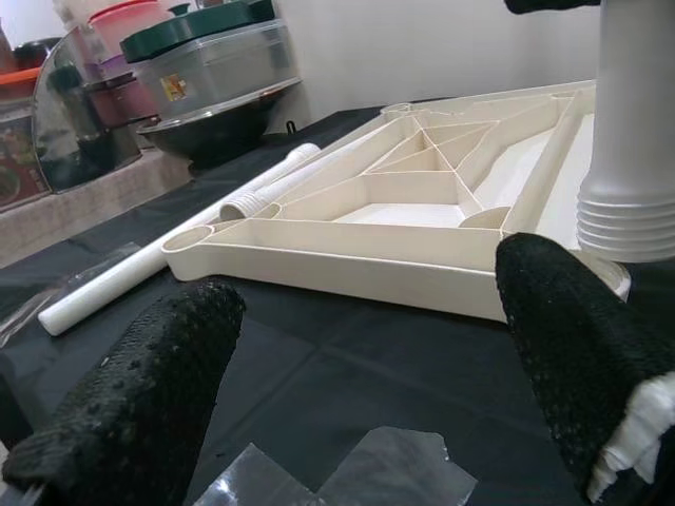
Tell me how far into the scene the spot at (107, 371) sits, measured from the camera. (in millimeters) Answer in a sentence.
The z-distance from the camera to the spot at (107, 371) is 63 mm.
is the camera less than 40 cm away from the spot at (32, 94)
No
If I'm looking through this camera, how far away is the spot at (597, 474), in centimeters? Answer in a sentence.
The spot at (597, 474) is at a depth of 6.2 cm.
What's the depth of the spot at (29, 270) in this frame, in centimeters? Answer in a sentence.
From the lens, the spot at (29, 270) is about 57.1 cm away.
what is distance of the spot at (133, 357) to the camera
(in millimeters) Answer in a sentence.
The depth of the spot at (133, 357) is 65 mm.
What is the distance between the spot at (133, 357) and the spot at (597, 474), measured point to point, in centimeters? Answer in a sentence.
The spot at (133, 357) and the spot at (597, 474) are 7.1 cm apart.
